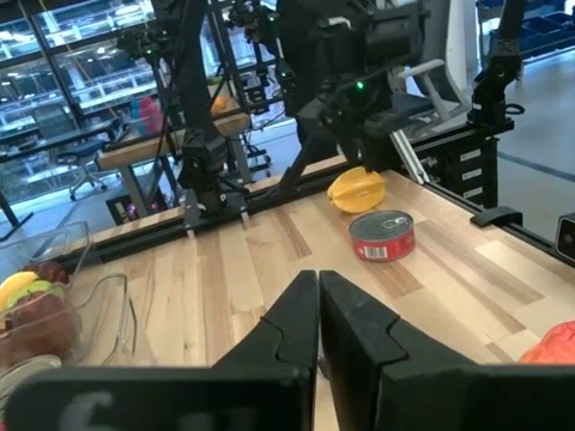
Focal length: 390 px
How much jaw opening does the red can located at (382,234) require (millimetres)?
79 millimeters.

The red can located at (382,234) is how far from the camera (millimetres)?
498 millimeters.

